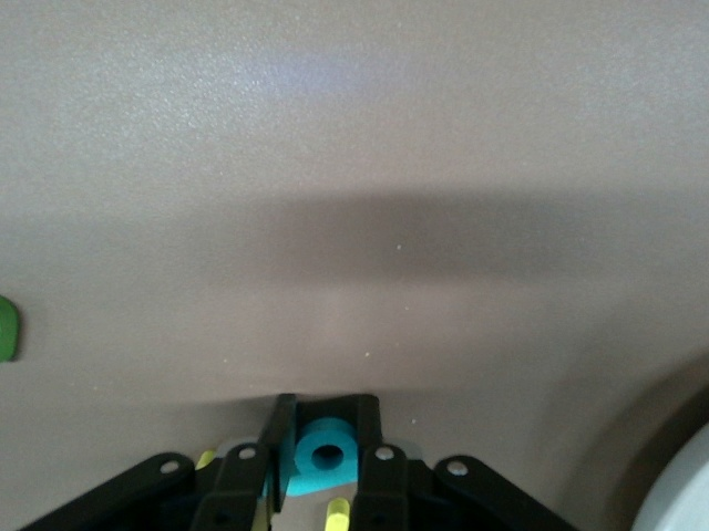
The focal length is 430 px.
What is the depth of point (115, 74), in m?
0.133
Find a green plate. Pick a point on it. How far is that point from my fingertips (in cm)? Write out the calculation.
Where the fingertips would meet: pixel (328, 423), depth ≈ 16.4 cm
Green plate: pixel (8, 312), depth ≈ 14.5 cm
Forward = object depth − fingertip depth = 14.5 − 16.4 = -1.9 cm
Right of the fingertips ≈ -10.8 cm
Down from the fingertips ≈ -4.4 cm
Distance = √(forward² + right² + down²) = √((-1.9)² + (-10.8)² + (-4.4)²) = 11.8 cm
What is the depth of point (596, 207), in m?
0.144
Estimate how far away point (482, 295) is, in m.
0.150
